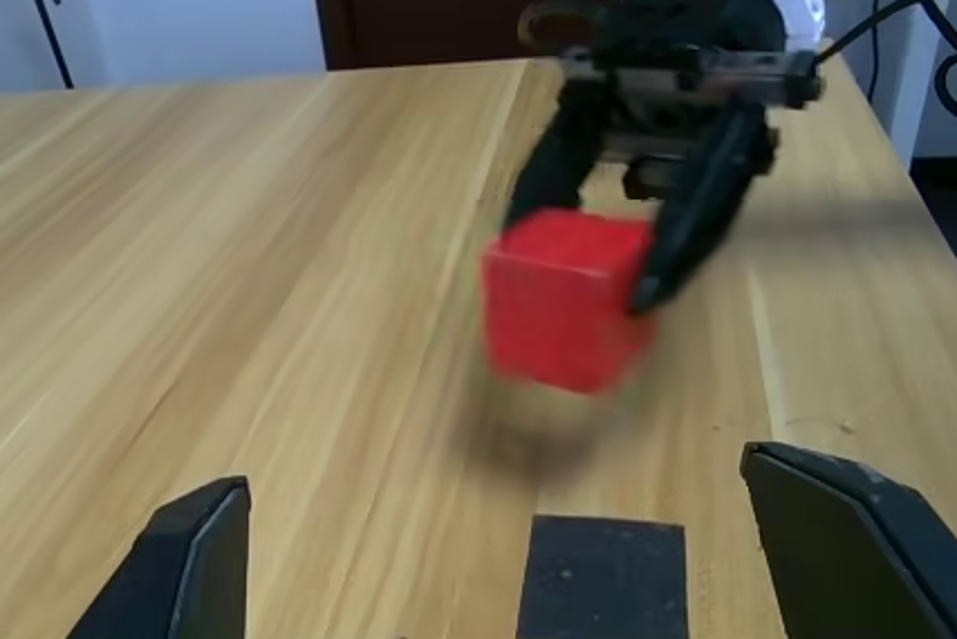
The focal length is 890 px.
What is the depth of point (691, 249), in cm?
25.6
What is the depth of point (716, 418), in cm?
32.8
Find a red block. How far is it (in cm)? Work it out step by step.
Pixel: (561, 272)
Edge pixels: (568, 211), (568, 389)
Apparent span = 389 - 211 = 178 px
True span ~ 5.4 cm
Distance from the camera = focal length * true span / apparent span = 890 * 5.4 / 178 = 27.0 cm
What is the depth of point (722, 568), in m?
0.271
